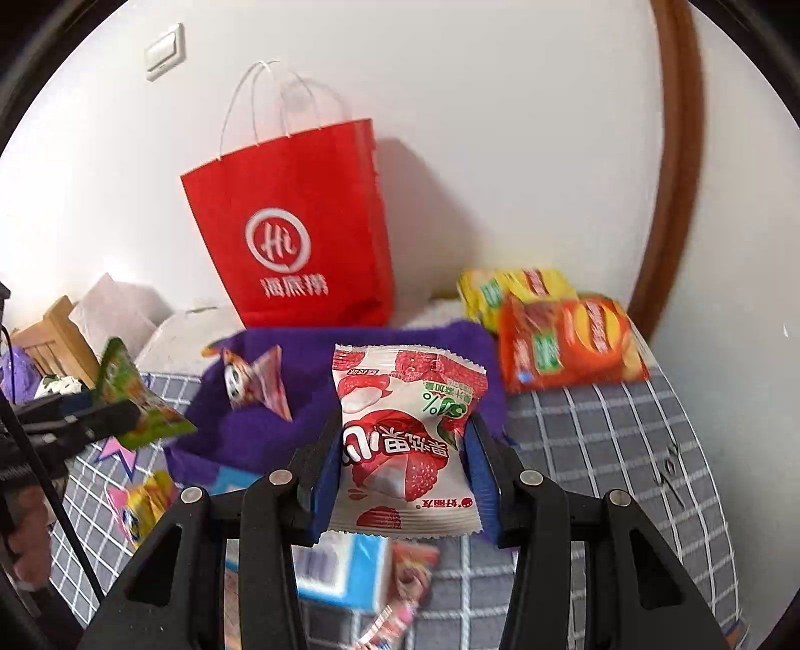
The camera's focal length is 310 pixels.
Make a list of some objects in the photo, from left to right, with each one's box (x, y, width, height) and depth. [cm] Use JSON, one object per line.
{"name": "purple cloth", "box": [164, 322, 342, 164], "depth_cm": 30.2}
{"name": "red paper bag", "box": [182, 120, 212, 208], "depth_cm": 31.0}
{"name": "blue white box", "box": [208, 468, 183, 143], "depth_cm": 15.9}
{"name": "small pink candy wrapper", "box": [222, 346, 70, 76], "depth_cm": 29.8}
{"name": "yellow snack packet", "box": [458, 268, 120, 64], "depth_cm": 38.4}
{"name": "orange chip bag", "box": [498, 296, 151, 96], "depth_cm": 31.1}

